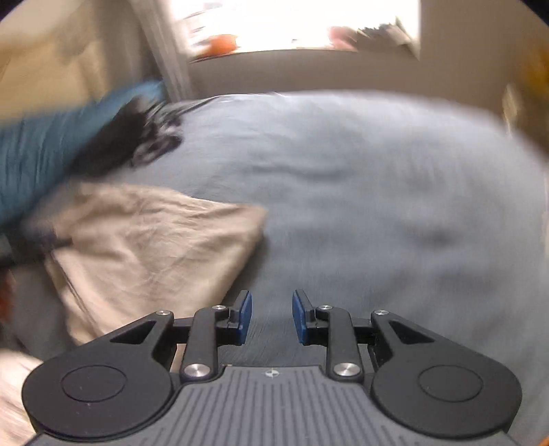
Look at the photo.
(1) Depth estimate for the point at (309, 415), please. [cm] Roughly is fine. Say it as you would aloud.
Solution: Five centimetres.
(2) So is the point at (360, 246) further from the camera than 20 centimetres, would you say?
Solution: Yep.
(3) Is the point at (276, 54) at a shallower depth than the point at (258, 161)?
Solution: Nope.
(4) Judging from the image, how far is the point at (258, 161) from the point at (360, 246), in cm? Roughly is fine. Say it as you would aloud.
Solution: Twenty-six centimetres.
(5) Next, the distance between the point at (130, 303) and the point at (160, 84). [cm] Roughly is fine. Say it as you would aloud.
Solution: One hundred twenty-three centimetres.
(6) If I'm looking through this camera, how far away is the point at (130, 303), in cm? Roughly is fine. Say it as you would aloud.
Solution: Twenty-six centimetres.
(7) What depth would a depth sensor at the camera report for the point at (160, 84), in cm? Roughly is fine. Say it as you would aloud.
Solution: One hundred five centimetres.
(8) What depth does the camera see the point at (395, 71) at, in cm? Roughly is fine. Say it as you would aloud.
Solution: One hundred ten centimetres.
